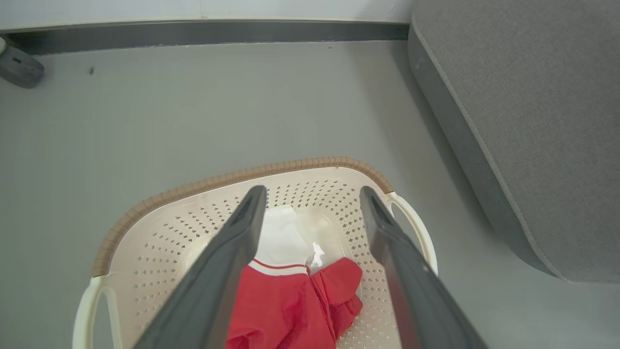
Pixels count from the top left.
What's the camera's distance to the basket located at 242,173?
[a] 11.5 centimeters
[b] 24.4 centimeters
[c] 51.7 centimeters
b
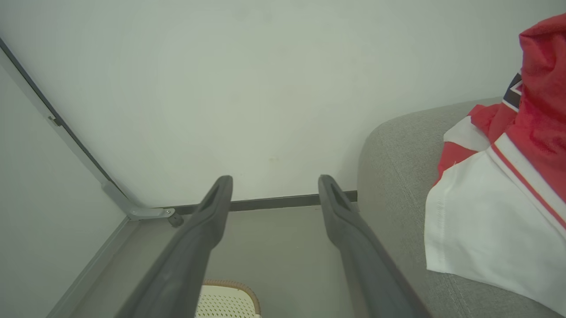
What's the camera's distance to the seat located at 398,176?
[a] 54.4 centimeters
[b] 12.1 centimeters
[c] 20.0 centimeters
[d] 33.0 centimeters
d
